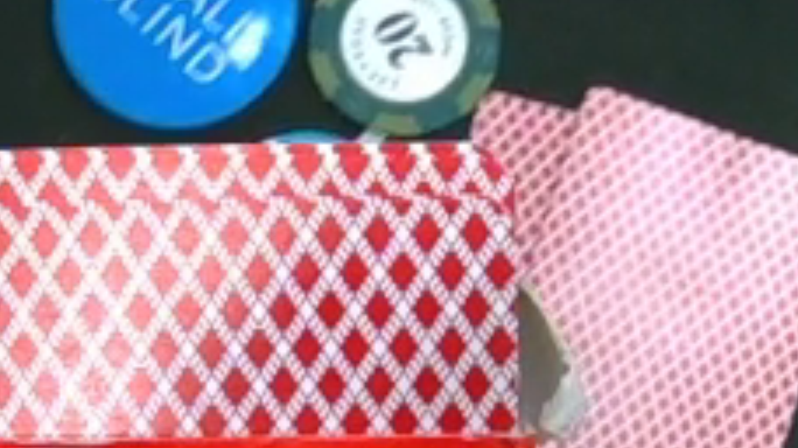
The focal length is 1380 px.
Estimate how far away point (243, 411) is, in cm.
11.2
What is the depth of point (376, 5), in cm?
28.6
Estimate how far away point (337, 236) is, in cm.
11.3
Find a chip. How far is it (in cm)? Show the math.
Pixel: (404, 36)
Endpoints: (316, 11), (491, 83)
Size in pixels = √((491 - 316)² + (83 - 11)²) = 189 px
Real size ≈ 3.9 cm
Distance = focal length × real size / size in pixels = 1380 × 3.9 / 189 = 28.5 cm
